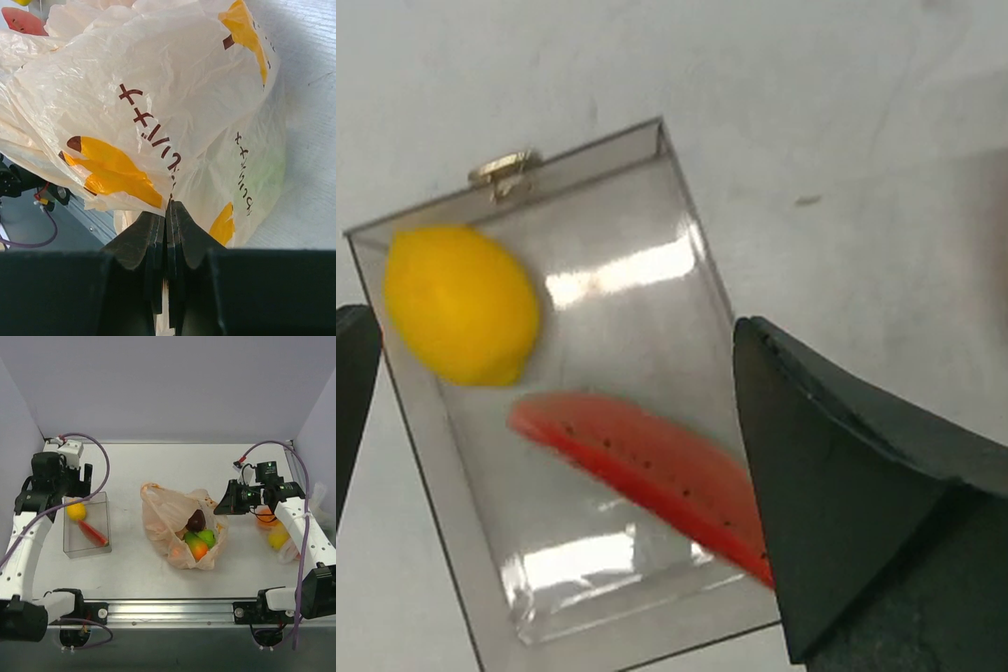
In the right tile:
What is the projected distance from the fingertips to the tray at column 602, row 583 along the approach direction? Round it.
The remaining forward travel before the fingers are even with the tray at column 602, row 583 is 1 in.

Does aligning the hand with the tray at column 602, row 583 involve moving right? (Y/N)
Y

